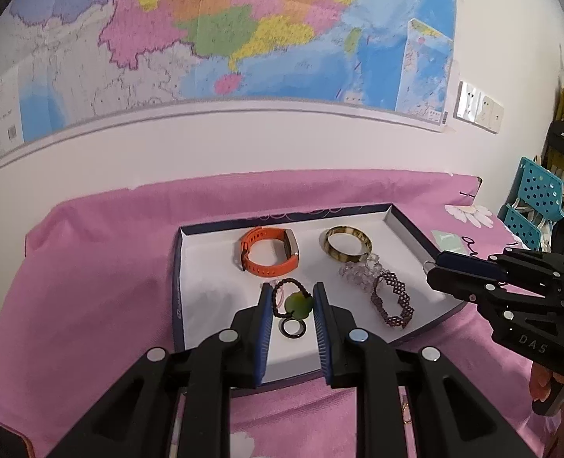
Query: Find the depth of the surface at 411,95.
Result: Approximately 332 mm.
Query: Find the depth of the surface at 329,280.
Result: Approximately 249 mm.
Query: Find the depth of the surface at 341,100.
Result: Approximately 318 mm.
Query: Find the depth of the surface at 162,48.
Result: Approximately 209 mm.
